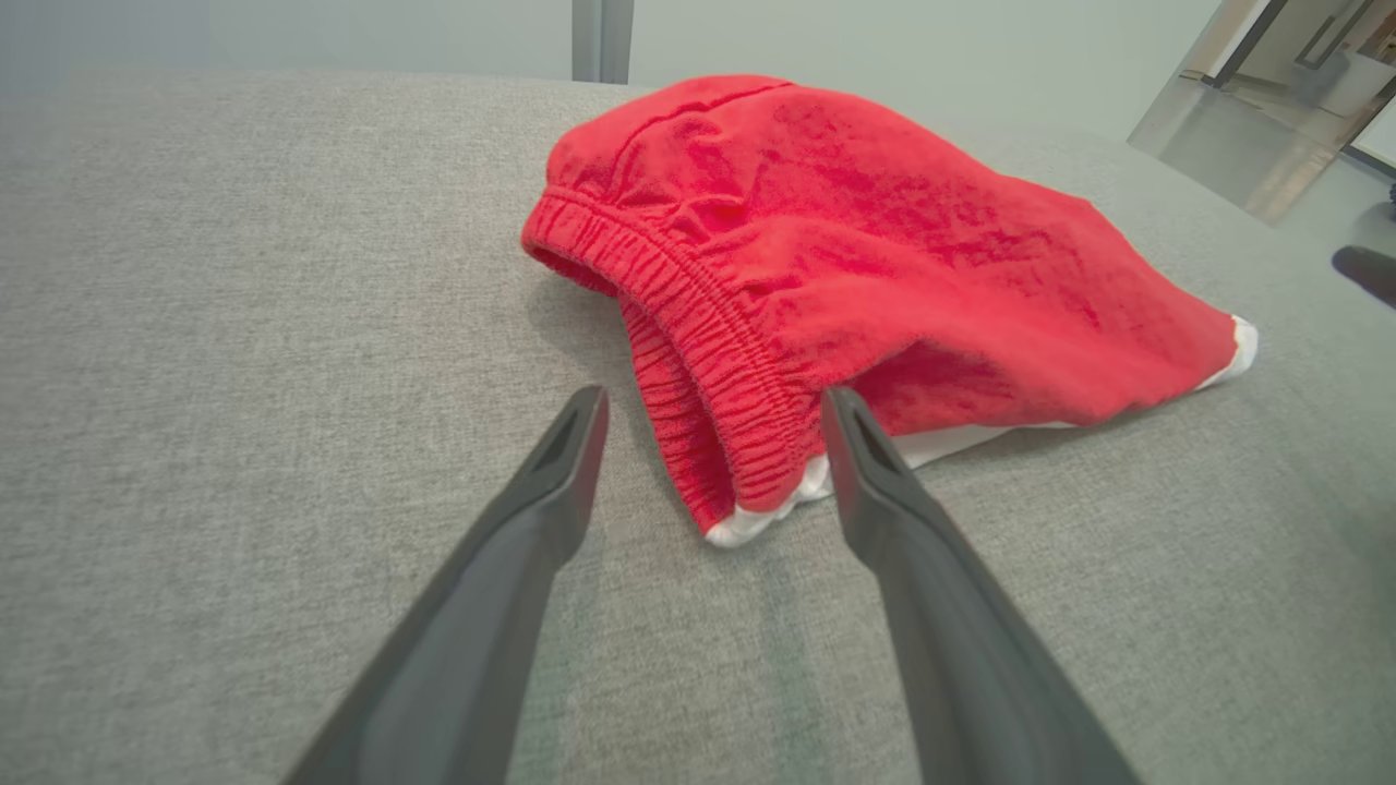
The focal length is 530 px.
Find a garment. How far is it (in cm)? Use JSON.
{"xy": [816, 254], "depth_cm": 15.5}
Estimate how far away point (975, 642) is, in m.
0.061
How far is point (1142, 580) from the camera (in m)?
0.159
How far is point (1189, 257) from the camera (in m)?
0.317
